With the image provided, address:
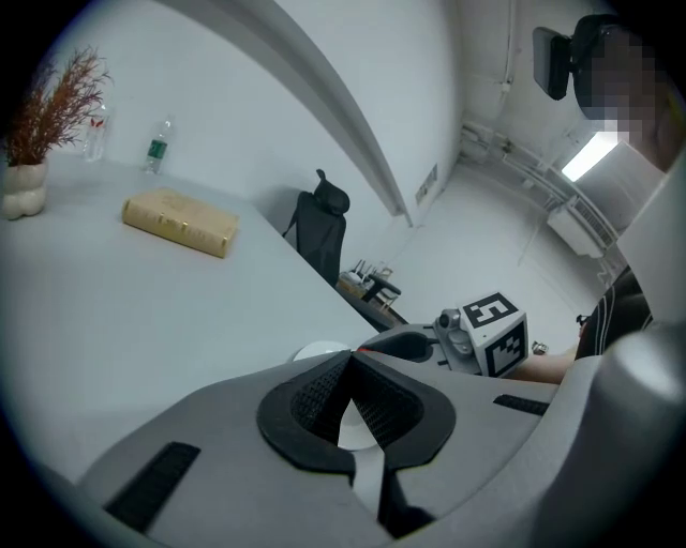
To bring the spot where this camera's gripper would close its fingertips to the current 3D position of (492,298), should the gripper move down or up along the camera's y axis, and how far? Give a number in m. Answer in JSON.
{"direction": "up", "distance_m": 0.024}

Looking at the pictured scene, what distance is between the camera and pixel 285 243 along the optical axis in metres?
0.534

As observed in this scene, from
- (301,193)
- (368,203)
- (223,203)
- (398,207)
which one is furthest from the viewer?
(398,207)

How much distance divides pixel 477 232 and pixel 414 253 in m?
1.081

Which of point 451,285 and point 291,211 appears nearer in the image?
point 291,211

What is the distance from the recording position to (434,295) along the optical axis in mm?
2437

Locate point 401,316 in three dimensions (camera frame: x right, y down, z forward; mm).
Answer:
(943, 739, 2689)

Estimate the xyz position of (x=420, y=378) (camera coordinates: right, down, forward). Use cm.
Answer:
(3.4, 4.9, 6.4)

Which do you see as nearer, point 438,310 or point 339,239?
point 339,239

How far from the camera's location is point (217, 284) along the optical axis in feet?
0.688

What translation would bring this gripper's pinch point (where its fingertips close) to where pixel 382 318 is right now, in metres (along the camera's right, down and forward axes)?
(0.106, 0.092, 0.401)

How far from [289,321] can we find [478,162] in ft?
11.203

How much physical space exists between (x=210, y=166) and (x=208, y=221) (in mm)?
523

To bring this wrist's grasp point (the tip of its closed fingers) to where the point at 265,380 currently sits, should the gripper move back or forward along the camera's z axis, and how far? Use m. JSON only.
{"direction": "back", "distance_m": 0.048}

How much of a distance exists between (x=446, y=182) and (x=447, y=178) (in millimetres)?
77

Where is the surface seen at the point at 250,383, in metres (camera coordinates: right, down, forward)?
(-0.043, 0.049, 0.058)

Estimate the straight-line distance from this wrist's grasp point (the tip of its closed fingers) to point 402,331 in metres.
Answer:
0.134

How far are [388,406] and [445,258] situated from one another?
2783 mm

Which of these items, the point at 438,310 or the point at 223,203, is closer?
the point at 223,203

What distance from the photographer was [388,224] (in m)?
2.130

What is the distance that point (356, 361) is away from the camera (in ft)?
0.317

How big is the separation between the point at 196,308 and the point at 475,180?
3.407 m

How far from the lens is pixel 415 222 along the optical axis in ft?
7.891

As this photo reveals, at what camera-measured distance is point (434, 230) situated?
2.435m

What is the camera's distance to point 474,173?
2.061 metres

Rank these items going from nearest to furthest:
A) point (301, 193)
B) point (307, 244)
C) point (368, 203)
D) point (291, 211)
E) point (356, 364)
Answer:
point (356, 364) → point (301, 193) → point (307, 244) → point (291, 211) → point (368, 203)

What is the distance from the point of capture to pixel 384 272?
2.234 metres
